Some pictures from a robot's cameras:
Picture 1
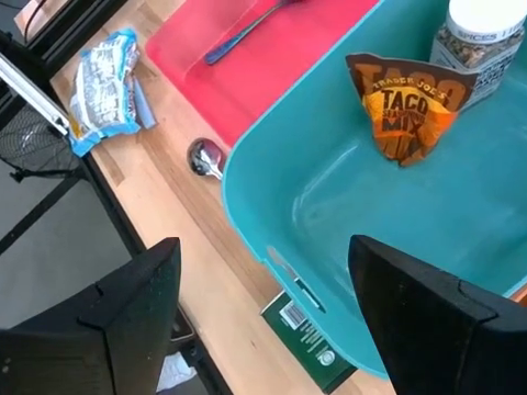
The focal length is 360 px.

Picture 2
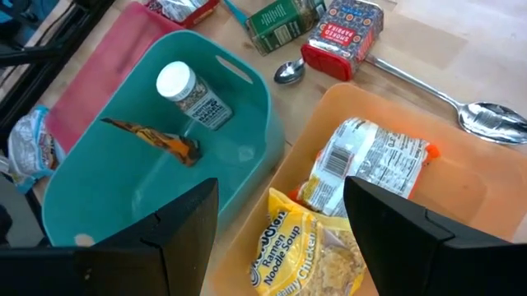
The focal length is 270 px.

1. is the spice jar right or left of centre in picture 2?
Left.
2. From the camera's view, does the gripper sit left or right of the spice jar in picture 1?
Left.
